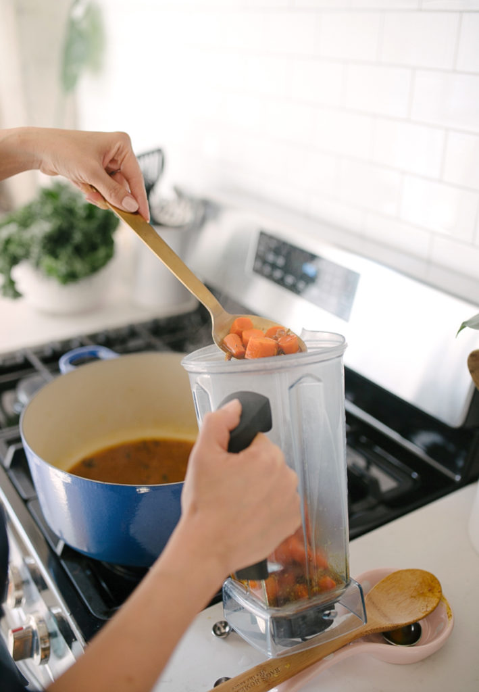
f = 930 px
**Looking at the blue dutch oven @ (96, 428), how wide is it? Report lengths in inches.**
9.7 inches

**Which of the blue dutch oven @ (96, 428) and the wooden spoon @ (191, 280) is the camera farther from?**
the blue dutch oven

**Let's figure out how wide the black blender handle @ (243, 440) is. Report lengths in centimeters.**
3.9 centimeters

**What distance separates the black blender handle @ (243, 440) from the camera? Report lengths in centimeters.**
74.6 centimeters

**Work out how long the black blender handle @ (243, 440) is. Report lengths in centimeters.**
15.3 centimeters

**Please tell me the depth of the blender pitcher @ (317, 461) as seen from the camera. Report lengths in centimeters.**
83.9 centimeters

